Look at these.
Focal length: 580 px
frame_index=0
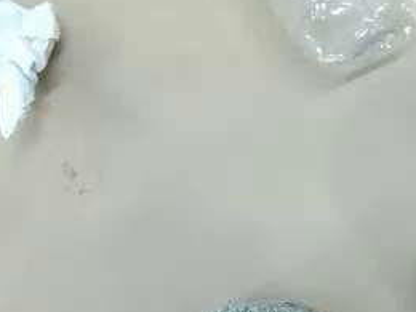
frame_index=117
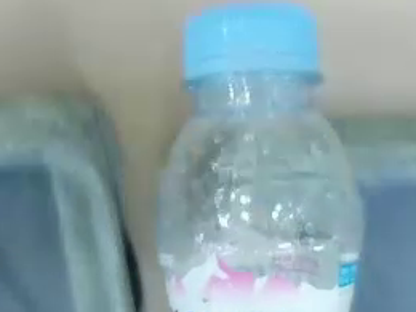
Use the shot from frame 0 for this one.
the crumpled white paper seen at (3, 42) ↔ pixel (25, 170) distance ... 62 millimeters.
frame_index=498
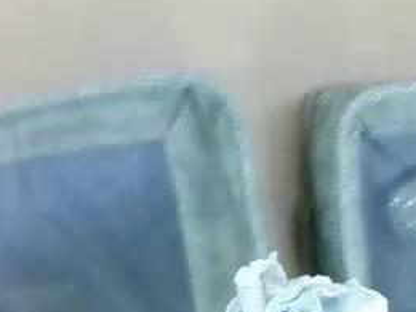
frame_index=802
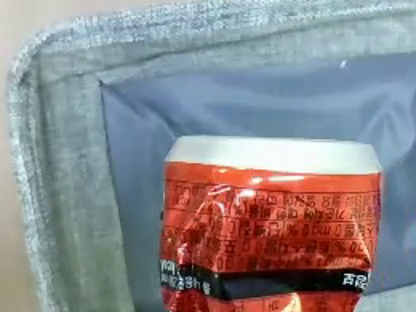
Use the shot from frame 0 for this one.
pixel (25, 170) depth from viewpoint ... 271 millimeters.
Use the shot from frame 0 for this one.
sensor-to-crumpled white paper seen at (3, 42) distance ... 260 millimeters.
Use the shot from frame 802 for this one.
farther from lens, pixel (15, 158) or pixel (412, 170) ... Pixel (412, 170).
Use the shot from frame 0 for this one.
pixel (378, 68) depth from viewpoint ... 248 millimeters.
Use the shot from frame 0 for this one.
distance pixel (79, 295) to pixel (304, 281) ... 100 millimeters.
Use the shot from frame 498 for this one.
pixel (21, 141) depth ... 374 millimeters.
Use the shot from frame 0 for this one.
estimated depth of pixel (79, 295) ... 251 millimeters.
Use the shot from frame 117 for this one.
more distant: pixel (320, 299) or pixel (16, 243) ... Pixel (16, 243).
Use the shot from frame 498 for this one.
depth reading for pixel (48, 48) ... 381 millimeters.
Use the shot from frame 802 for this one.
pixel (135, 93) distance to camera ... 322 millimeters.
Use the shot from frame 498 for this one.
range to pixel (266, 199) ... 398 millimeters.
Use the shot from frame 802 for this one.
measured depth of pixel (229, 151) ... 118 millimeters.
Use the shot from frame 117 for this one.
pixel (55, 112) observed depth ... 300 millimeters.
